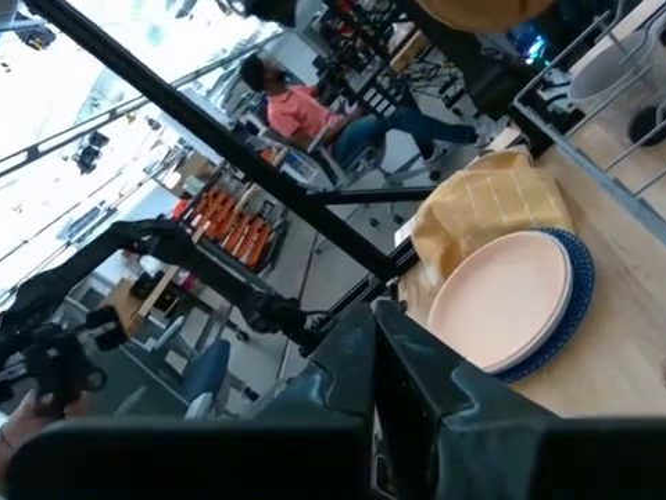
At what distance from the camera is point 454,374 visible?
7.0 cm

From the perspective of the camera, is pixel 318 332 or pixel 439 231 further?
pixel 318 332

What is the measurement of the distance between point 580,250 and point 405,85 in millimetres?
2022

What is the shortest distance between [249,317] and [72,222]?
4.470 m

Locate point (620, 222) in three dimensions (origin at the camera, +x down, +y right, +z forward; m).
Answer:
(-0.029, 0.306, 0.480)

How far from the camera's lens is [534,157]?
27.44 inches

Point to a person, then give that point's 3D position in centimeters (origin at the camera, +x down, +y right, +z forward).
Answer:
[301, 113], at (-91.3, -21.0, 300.3)

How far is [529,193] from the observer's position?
58.1 centimetres

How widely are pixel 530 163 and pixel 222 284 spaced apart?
58.0 centimetres

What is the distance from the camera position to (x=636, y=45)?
1.643ft

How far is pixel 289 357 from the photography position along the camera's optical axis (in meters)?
2.871

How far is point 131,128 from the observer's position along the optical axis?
4.723m

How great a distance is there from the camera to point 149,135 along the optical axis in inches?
188.23

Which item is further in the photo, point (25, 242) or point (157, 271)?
point (25, 242)

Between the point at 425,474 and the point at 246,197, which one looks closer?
the point at 425,474

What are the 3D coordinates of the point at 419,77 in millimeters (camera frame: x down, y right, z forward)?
(-882, 442, 2298)

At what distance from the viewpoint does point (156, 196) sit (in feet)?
15.838

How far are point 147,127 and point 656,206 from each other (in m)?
5.051
